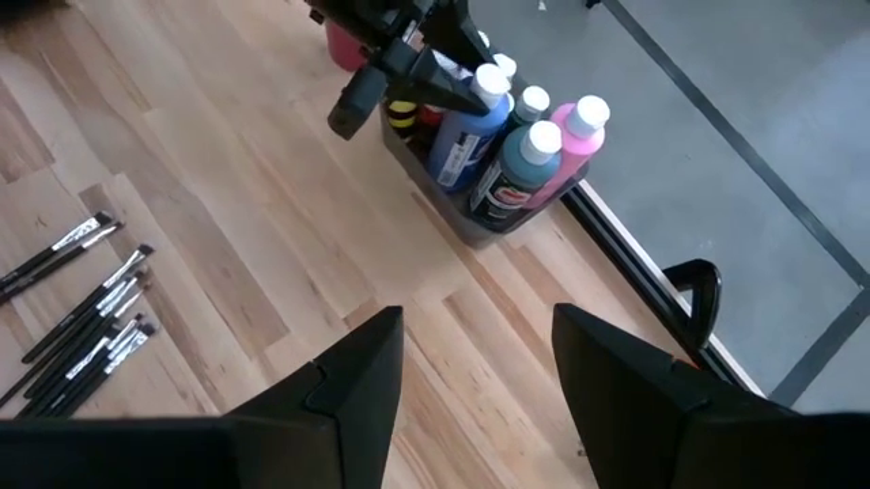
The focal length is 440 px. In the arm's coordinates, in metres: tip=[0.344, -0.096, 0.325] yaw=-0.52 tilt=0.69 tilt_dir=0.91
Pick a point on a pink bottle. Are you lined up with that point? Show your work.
Pink bottle: pixel (581, 117)
Where the gripper would land if lowered vertically: (417, 375)
Error right in the image: about 0.117 m
Error up in the image: about 0.189 m
Image right, in the arm's axes = (cos(yaw), sin(yaw)) = (cos(-0.52), sin(-0.52)) = (0.868, -0.497)
Image up, in the arm's axes = (-sin(yaw), cos(yaw)) = (0.497, 0.868)
Move = error right * image right + error up * image up = 0.117 * (0.868, -0.497) + 0.189 * (0.497, 0.868) = (0.195, 0.106) m
New position = tip + move = (0.344, -0.096) + (0.195, 0.106) = (0.539, 0.010) m
Distance to move = sqrt(0.195^2 + 0.106^2) = 0.222 m
Lined up (within 0.02 m)? 0.222 >= 0.02, so no
